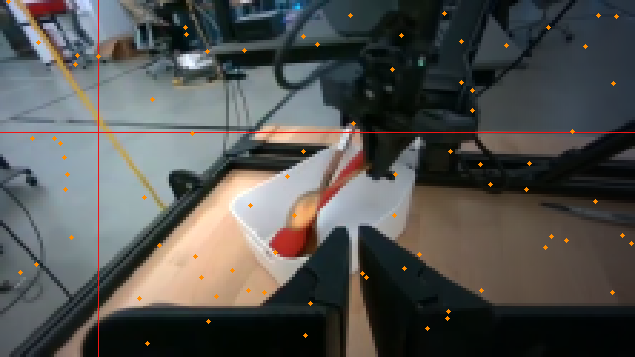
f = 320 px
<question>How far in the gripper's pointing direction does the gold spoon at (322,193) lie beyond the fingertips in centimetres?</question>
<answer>28.5</answer>
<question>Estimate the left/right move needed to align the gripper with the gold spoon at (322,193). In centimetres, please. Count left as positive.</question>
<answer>0.8</answer>
